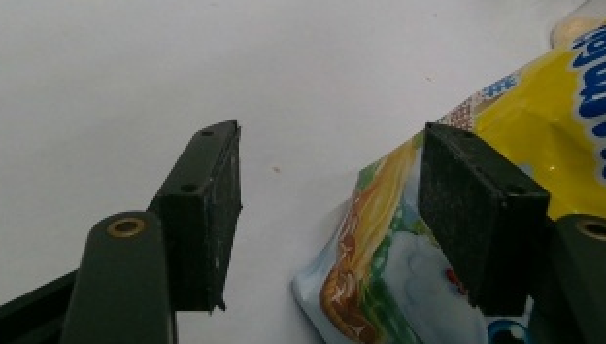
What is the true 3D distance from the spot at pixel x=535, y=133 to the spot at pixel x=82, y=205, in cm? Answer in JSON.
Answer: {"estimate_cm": 15}
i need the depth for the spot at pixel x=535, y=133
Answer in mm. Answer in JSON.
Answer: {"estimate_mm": 103}
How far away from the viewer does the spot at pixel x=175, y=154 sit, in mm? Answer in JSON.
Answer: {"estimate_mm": 172}
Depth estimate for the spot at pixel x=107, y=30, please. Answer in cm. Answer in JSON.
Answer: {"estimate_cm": 18}
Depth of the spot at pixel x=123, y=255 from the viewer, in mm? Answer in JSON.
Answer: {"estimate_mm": 63}
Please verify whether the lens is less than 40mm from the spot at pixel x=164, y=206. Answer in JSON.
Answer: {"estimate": false}
